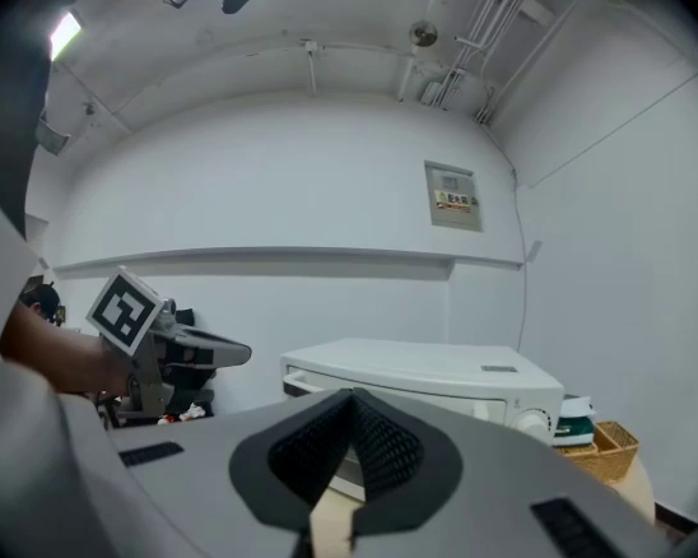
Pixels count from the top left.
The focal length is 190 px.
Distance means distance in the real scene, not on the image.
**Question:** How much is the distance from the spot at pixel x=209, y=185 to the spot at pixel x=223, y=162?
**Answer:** 0.2 meters

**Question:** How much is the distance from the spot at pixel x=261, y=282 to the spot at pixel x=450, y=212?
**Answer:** 1.4 meters

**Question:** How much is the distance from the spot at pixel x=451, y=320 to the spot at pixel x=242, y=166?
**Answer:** 1.9 meters

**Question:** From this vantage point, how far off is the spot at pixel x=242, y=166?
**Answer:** 1.2 meters

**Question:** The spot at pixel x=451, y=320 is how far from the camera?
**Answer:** 1.3 meters

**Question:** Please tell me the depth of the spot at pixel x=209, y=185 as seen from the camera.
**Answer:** 1.2 meters

